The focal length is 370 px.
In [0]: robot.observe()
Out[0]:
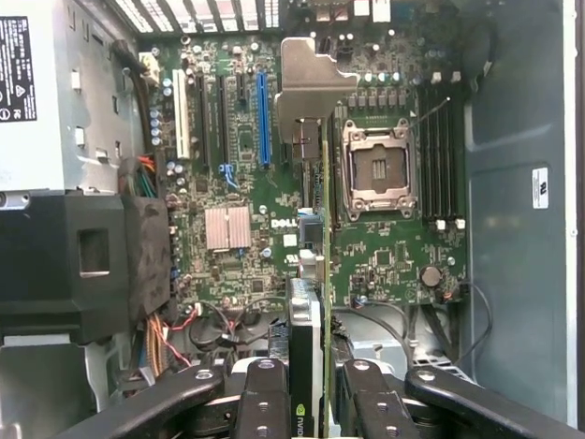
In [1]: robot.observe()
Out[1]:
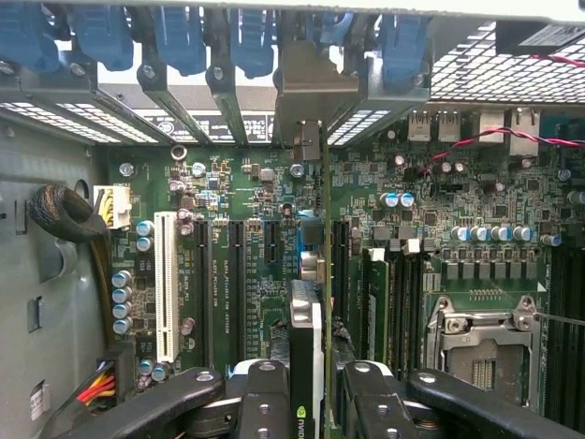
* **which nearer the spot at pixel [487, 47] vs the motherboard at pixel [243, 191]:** The spot at pixel [487, 47].
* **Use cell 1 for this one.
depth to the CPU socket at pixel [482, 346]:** 232 millimeters.
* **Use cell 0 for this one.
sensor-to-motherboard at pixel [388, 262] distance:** 385 millimeters.
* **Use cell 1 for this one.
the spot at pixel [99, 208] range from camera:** 185 millimeters.
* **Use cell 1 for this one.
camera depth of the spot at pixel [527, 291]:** 234 millimeters.
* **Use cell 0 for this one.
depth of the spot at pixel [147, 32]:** 356 millimeters.
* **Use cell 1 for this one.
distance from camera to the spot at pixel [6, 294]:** 139 millimeters.
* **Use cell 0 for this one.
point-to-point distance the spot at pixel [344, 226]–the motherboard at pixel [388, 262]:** 60 millimeters.
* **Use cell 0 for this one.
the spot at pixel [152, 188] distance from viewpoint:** 346 millimeters.
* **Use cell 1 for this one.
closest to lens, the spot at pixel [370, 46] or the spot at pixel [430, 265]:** The spot at pixel [370, 46].
